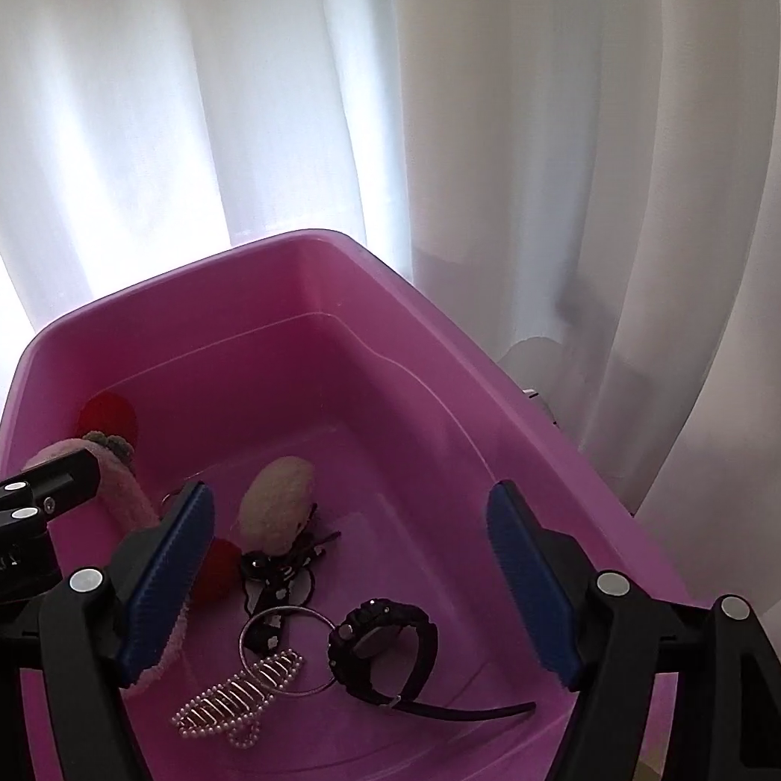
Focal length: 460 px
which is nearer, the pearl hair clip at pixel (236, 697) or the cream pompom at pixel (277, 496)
The pearl hair clip is the nearer one.
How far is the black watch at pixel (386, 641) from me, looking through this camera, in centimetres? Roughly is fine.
Depth: 27 centimetres.
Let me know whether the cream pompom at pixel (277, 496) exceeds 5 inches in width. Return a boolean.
false
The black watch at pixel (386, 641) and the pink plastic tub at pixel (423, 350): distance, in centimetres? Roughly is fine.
My estimate is 19 centimetres.
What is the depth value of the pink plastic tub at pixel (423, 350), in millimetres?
I'd estimate 255 millimetres.
